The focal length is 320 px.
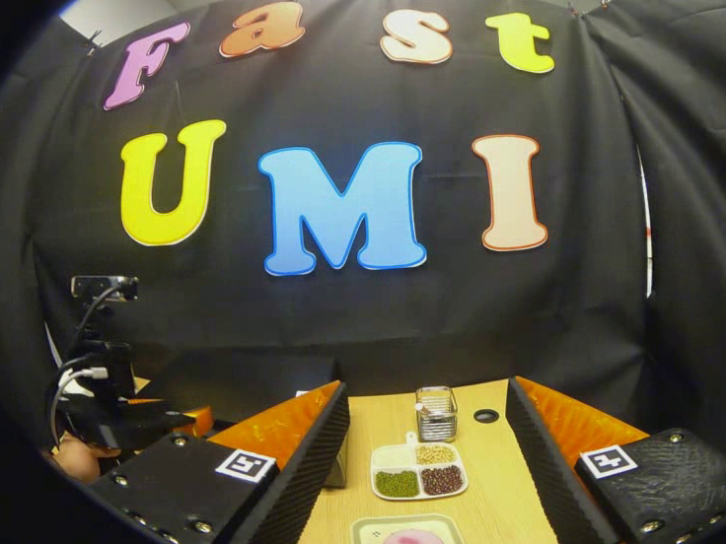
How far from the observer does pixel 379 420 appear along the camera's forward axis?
0.63 metres

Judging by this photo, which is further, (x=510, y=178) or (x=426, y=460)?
(x=510, y=178)

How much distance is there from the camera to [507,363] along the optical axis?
2.293 feet

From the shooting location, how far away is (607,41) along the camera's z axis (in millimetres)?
479

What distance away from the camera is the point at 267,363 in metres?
0.58

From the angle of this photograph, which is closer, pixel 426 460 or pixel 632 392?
pixel 426 460

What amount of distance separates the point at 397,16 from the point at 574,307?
0.99 metres

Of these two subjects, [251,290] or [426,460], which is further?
[251,290]

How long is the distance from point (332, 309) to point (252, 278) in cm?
19.2

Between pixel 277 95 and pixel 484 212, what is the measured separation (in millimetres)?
554

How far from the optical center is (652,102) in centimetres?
43.8

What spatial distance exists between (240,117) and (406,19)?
1.662 feet

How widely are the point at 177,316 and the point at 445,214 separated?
684 millimetres

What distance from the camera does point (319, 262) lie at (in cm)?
65.0

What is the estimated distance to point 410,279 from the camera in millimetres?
657

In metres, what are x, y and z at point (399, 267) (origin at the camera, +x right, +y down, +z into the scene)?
(0.076, -0.010, 0.649)

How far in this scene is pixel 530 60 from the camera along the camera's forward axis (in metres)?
0.56

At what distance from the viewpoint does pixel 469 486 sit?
0.40m

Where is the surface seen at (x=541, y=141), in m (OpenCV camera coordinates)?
(0.409, -0.353, 0.598)

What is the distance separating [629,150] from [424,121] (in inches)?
22.52

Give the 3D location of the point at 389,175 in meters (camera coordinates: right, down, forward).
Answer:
(0.049, -0.221, 0.613)
